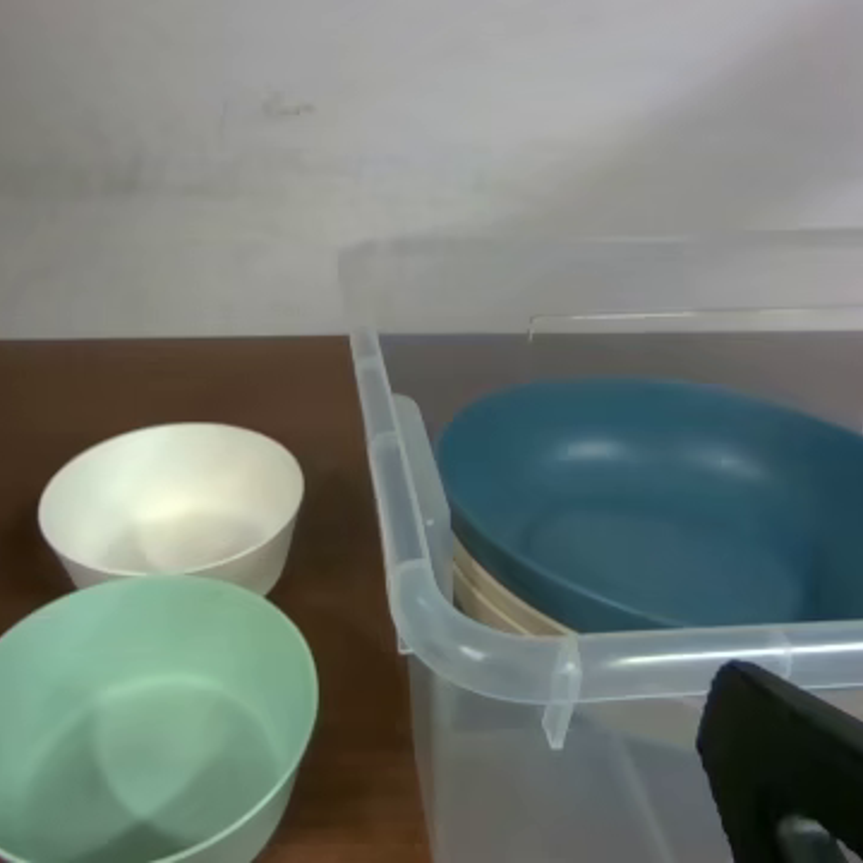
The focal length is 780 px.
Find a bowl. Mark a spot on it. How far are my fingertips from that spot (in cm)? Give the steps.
Where the fingertips would meet: at (333, 708), depth: about 9.5 cm
Bowl: at (176, 502), depth: about 40.3 cm
Ahead = object depth - fingertip depth = 40.3 - 9.5 = 30.8 cm
Right of the fingertips: about -8.5 cm
Down from the fingertips: about 0.2 cm
Total distance = sqrt(ahead^2 + right^2 + down^2) = sqrt(30.8^2 + (-8.5)^2 + 0.2^2) = 32.0 cm
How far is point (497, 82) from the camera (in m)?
0.541
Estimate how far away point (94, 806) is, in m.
0.267
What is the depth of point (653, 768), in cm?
19.0
